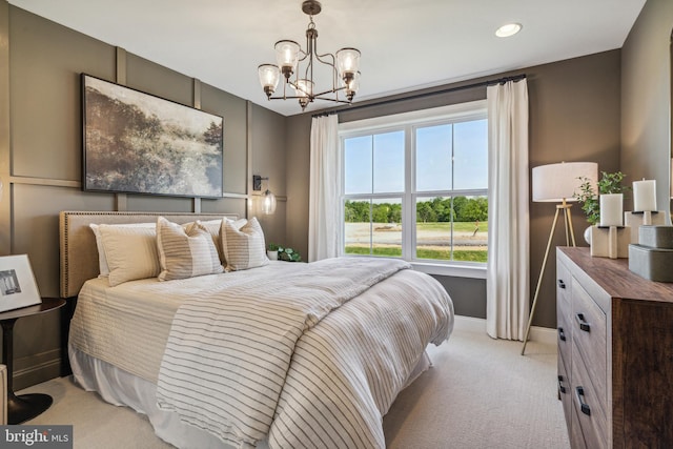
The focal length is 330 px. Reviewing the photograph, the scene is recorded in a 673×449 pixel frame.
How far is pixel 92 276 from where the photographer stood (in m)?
2.55

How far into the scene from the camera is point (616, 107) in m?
2.89

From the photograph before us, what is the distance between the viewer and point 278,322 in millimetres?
1418

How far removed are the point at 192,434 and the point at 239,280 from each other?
3.20 ft

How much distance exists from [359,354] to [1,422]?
5.53 feet

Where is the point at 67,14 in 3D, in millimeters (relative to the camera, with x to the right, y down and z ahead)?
(-1917, -1500, 2332)

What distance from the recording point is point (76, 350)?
2.36m

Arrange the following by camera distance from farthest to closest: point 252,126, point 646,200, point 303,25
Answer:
point 252,126
point 303,25
point 646,200

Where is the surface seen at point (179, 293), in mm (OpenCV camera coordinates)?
(-945, 417, 1964)

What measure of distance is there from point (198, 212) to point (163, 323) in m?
1.83

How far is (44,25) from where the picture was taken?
2.38 m

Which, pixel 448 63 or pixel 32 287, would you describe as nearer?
pixel 32 287

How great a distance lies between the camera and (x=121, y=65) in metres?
2.80

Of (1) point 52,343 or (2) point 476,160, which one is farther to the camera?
(2) point 476,160

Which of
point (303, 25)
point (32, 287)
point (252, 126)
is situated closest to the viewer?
point (32, 287)

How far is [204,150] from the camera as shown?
11.4 ft

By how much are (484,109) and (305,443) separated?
3456 millimetres

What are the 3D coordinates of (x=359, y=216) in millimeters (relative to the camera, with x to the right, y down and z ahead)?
(302, -112, 4363)

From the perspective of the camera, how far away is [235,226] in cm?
308

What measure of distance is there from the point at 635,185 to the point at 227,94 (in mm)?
3773

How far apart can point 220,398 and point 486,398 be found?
177 centimetres

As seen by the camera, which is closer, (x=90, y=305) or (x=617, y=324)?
(x=617, y=324)

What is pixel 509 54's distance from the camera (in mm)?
2953
